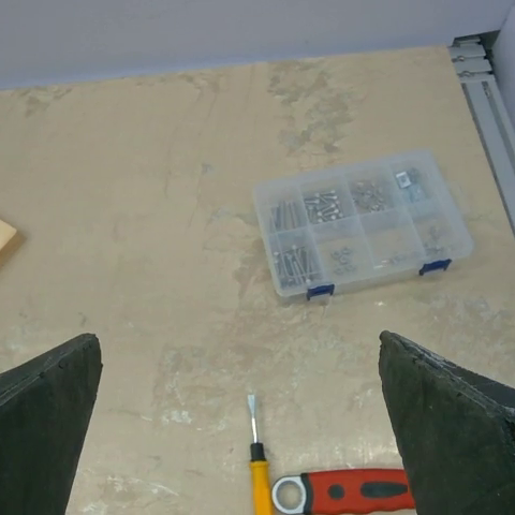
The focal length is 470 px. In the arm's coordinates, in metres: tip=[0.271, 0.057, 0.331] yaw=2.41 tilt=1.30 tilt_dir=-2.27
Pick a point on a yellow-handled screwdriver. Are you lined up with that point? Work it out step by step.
Yellow-handled screwdriver: at (256, 450)
Spot straight below the gripper: (275, 451)
Offset right in the image ≈ -0.017 m
Offset up in the image ≈ 0.001 m
Image right, in the arm's axes = (cos(yaw), sin(yaw)) = (cos(2.41), sin(2.41)) = (-0.744, 0.668)
Image up, in the arm's axes = (-sin(yaw), cos(yaw)) = (-0.668, -0.744)
Move = offset right · image right + offset up · image up = -0.017 · (-0.744, 0.668) + 0.001 · (-0.668, -0.744) = (0.012, -0.012) m
New position = tip + move = (0.271, 0.057) + (0.012, -0.012) = (0.283, 0.045) m
Distance to move = √(0.012² + (-0.012)²) = 0.017 m
Lined up (within 0.02 m)? 0.017 < 0.02, so yes
